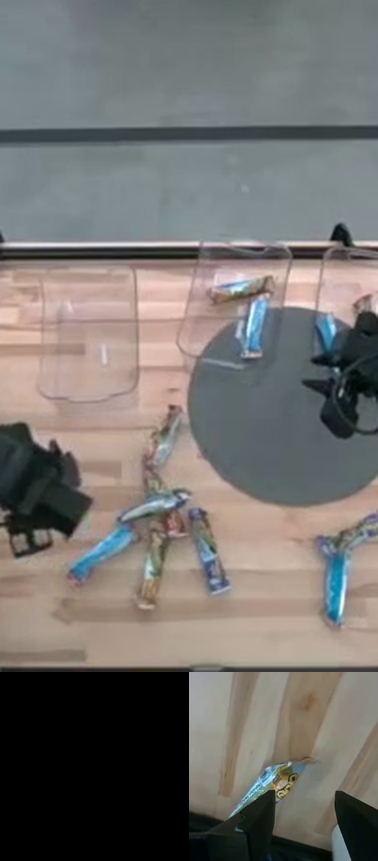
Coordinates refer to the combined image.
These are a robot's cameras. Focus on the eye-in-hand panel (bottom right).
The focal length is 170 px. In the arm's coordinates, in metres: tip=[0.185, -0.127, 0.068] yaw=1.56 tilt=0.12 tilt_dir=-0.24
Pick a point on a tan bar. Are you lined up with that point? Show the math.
Tan bar: at (273, 784)
Going straight down, the gripper lands at: (301, 755)
Gap right in the picture ≈ -0.028 m
Gap up in the picture ≈ -0.025 m
Picture right, in the arm's axes = (cos(yaw), sin(yaw)) = (cos(1.56), sin(1.56)) = (0.011, 1.000)
Picture up, in the arm's axes = (-sin(yaw), cos(yaw)) = (-1.000, 0.011)
Move = gap right * picture right + gap up * picture up = -0.028 * (0.011, 1.000) + (-0.025) * (-1.000, 0.011) = (0.025, -0.028) m
New position = tip + move = (0.185, -0.127) + (0.025, -0.028) = (0.210, -0.155) m
Length of the move = sqrt(0.025^2 + (-0.028)^2) = 0.038 m
Lined up (within 0.02 m)? 0.038 >= 0.02, so no
